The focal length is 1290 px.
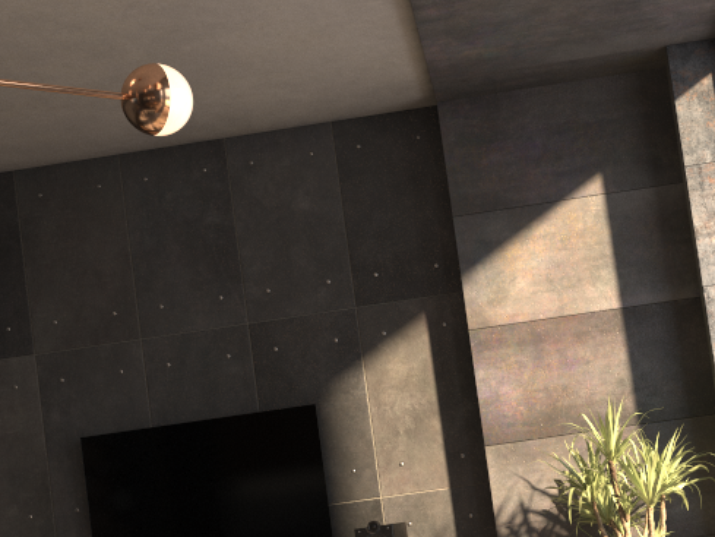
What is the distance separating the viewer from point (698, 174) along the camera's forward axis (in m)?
6.25

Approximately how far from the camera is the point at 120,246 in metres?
7.15

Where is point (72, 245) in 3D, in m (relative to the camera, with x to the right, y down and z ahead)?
(-1.53, -0.11, 7.19)

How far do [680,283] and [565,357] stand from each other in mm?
700

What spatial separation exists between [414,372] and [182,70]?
1.92 m

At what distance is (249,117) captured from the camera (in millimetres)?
6897

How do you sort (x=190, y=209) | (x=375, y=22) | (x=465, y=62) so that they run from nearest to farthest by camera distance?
(x=375, y=22), (x=465, y=62), (x=190, y=209)

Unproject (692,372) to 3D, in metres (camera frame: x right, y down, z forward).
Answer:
(1.69, 0.52, 6.41)

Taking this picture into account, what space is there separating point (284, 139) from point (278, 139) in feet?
0.10

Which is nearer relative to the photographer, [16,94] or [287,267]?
[16,94]

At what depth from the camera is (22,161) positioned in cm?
718

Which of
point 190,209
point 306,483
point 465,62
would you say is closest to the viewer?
point 465,62

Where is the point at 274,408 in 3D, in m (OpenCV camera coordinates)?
(-0.44, 0.75, 6.88)

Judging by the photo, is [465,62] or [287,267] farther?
[287,267]

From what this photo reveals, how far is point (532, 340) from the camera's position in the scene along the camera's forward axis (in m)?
6.55

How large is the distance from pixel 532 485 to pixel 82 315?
259cm

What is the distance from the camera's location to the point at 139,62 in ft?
19.6

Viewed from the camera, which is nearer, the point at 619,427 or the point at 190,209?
the point at 619,427

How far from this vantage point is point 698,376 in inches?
252

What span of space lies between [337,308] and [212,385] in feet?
2.56

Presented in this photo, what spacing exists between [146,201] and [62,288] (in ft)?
2.16

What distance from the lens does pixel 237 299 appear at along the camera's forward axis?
23.0 ft

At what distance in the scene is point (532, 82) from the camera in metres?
6.71
